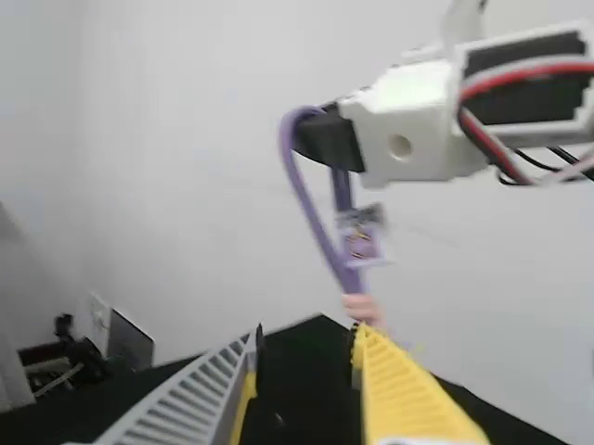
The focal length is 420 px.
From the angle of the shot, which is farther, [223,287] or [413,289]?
[223,287]

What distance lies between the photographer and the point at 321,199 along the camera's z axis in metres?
0.897

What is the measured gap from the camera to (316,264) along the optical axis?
915 millimetres

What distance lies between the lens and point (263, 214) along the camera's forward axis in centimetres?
101.9

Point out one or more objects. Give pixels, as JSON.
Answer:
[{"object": "small tag", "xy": [362, 236]}]

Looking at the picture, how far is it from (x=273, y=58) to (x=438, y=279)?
59.3cm

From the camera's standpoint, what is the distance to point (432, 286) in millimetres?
756

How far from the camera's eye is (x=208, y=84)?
1119mm

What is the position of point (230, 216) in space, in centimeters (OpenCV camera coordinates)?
(-14.8, -0.5, 110.6)

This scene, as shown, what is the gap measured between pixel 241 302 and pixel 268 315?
0.338 ft

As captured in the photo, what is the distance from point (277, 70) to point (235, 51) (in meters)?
0.161

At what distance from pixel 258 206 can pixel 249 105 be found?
0.805 feet

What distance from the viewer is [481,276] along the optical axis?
70.3 centimetres

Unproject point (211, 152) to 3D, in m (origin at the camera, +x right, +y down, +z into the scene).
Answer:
(-0.205, -0.178, 1.139)

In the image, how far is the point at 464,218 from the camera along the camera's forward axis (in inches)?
27.93

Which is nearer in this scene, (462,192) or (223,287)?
(462,192)

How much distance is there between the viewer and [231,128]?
107.1 centimetres

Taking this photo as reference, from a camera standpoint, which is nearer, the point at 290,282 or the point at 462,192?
the point at 462,192
